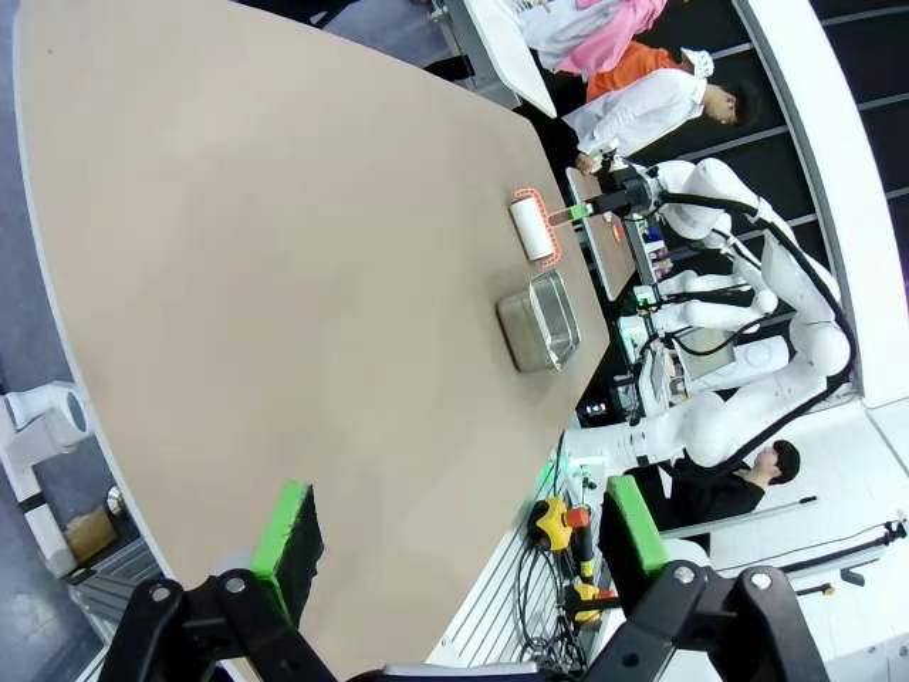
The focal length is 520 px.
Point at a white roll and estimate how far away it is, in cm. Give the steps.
Position in the image: (526, 212)
Opposite edges: (521, 199), (544, 257)
Size in pixels = √((544 − 521)² + (257 − 199)²) = 62 px
Physical size ≈ 10.7 cm
Distance = focal length × physical size / size in pixels = 520 × 10.7 / 62 = 89.7 cm
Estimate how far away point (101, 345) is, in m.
0.229
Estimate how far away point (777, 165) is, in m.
3.855
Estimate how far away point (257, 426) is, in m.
0.311
